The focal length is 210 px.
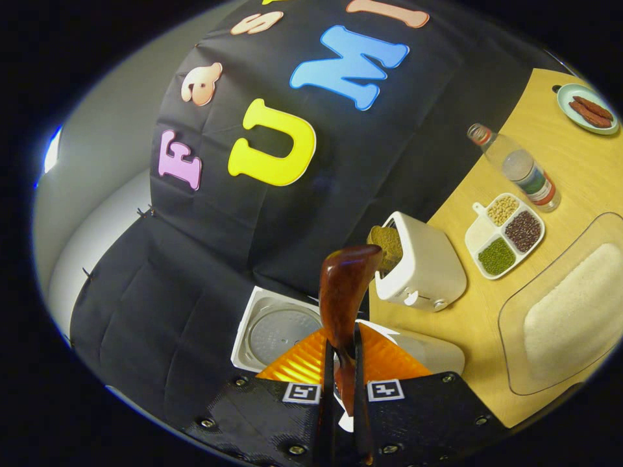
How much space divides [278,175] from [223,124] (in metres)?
0.34

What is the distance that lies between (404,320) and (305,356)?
0.53 m

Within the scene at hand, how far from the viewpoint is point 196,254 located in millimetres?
1173

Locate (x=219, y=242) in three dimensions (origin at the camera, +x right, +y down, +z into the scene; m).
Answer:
(-0.484, 0.050, 1.020)

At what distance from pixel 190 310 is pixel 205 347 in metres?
0.26

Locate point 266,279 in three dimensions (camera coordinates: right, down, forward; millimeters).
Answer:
(-255, 284, 1118)

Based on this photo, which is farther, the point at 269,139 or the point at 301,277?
the point at 301,277

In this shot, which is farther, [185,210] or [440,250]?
[185,210]

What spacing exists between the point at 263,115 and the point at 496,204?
0.76 meters

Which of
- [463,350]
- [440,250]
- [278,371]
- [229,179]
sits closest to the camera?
[278,371]

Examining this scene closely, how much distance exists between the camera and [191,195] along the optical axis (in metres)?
0.88

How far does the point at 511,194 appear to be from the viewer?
0.28 metres

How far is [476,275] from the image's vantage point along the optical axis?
32.8 cm

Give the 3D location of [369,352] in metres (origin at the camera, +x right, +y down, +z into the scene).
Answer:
(0.029, 0.075, 0.094)

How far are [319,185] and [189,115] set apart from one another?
0.70 metres

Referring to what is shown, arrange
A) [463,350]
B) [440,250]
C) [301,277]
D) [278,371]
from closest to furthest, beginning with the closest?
[278,371] < [463,350] < [440,250] < [301,277]

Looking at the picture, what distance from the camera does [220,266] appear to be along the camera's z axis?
1.18 m

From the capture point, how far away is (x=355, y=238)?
0.85 meters

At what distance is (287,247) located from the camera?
0.96m

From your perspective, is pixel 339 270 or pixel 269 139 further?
pixel 269 139

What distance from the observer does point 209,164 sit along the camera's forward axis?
0.76m

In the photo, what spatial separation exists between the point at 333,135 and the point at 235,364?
785 millimetres

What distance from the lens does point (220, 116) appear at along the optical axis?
0.63 meters
